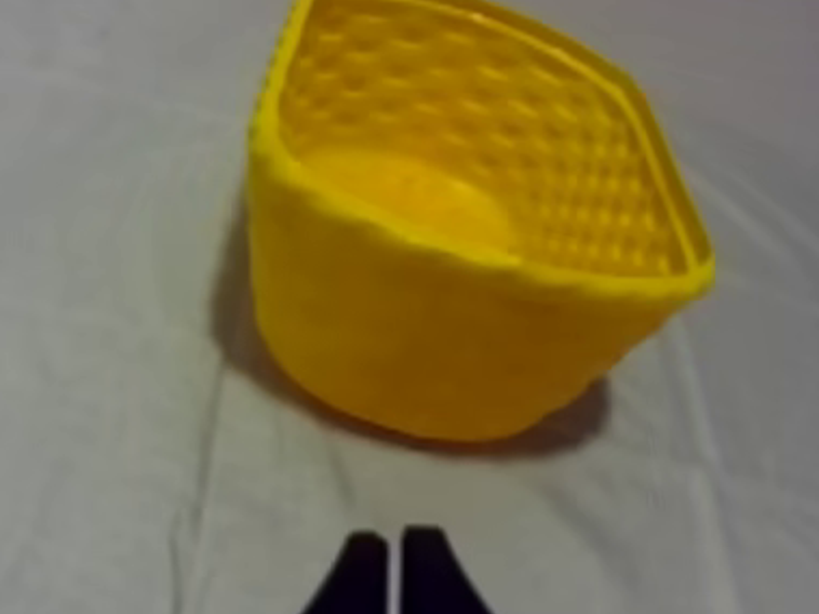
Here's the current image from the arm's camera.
### Does the yellow basket stretch wider than 10cm? Return JSON.
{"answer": true}

